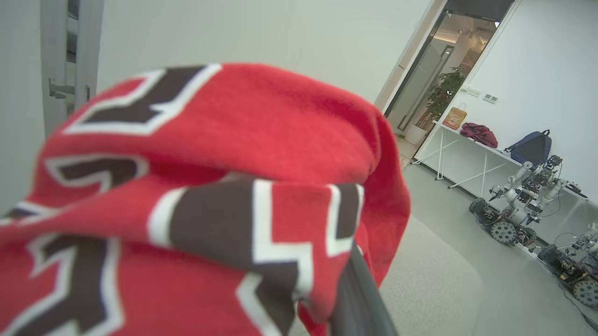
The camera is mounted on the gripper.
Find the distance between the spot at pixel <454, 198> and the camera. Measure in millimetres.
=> Approx. 2851 mm.
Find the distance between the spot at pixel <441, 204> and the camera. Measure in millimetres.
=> Approx. 2461 mm.
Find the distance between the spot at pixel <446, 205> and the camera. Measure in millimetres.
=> Approx. 2490 mm.
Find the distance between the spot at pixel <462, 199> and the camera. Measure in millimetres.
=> Approx. 2935 mm.
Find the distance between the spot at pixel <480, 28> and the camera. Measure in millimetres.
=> Approx. 3355 mm.
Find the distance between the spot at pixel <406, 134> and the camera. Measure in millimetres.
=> Approx. 4557 mm.
